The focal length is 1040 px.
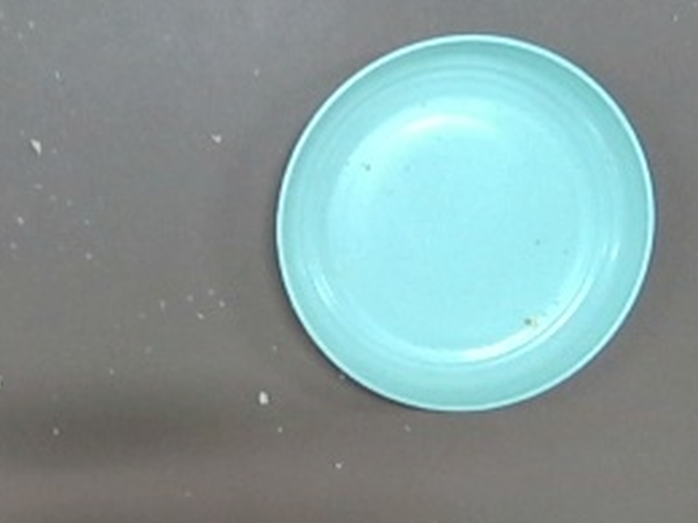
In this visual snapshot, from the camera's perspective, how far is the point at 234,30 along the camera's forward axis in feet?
1.84

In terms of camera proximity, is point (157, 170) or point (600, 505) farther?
point (600, 505)

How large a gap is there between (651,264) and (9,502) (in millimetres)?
382

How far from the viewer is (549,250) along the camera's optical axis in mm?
592

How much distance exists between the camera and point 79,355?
564 millimetres

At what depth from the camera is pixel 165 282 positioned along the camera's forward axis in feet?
1.86

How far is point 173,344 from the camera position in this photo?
0.57 metres

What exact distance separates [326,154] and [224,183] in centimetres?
5.7

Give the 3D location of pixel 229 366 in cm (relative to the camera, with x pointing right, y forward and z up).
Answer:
(-6.8, 57.8, -5.9)

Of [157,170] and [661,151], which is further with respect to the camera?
[661,151]

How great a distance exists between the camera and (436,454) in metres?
0.60

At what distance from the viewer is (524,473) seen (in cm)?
61.2

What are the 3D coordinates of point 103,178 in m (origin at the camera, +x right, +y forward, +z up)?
(-0.134, 0.556, 0.045)

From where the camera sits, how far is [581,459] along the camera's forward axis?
61.6cm

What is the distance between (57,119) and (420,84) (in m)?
0.20

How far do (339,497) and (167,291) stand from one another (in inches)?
6.04

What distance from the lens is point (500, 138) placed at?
0.58m

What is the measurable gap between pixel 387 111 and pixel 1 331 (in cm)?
24.3

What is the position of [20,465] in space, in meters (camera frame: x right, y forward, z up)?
(-0.186, 0.565, -0.116)

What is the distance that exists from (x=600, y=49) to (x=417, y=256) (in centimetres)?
14.7
